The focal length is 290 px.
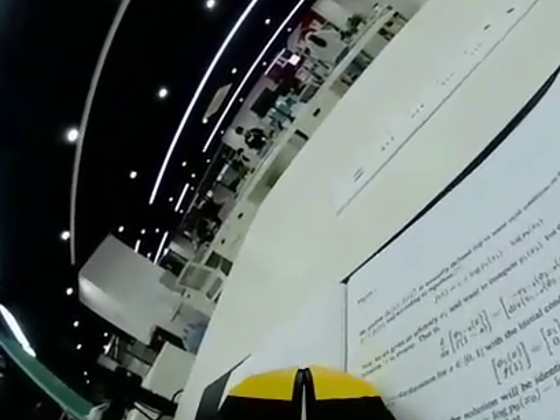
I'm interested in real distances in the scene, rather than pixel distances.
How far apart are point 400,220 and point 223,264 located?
3.048 m

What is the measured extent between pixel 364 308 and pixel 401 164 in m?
0.138

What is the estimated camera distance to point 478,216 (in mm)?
111

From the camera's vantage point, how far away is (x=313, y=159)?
642mm

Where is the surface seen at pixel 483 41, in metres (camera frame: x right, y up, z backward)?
(0.200, 0.181, -0.204)

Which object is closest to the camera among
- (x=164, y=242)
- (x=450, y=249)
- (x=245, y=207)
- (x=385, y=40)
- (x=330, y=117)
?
(x=450, y=249)

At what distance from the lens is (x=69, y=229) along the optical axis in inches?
133.38

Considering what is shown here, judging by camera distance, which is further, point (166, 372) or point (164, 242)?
point (164, 242)

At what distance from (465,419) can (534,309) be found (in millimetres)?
42

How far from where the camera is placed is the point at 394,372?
101 millimetres

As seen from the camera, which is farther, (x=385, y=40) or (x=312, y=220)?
(x=385, y=40)

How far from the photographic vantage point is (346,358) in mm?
138

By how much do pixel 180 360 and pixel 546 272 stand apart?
6.736ft

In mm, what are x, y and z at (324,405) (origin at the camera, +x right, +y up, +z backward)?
(13, -60, -74)

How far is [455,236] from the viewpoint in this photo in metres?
0.119

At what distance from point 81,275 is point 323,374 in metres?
4.941

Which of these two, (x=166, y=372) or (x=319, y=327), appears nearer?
(x=319, y=327)

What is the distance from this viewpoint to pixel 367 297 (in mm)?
159

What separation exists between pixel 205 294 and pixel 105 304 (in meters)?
2.091

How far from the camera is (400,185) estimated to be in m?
0.213

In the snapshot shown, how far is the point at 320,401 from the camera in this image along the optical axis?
76mm

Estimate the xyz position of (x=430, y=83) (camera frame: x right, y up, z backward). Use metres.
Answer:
(0.166, 0.150, -0.276)

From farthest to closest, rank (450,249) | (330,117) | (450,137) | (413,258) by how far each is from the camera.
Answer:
1. (330,117)
2. (450,137)
3. (413,258)
4. (450,249)
